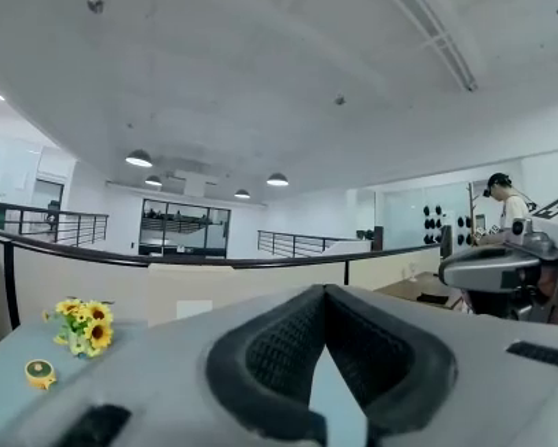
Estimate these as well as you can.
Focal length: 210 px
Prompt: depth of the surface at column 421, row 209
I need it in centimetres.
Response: 446.5

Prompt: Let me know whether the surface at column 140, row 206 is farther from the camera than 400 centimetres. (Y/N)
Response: Y

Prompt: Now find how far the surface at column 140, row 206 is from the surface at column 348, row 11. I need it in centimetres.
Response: 795.9

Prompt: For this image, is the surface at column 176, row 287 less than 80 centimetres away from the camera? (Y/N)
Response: Y

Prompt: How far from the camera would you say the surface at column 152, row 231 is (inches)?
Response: 277.0

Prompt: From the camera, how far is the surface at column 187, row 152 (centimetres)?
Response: 604.4

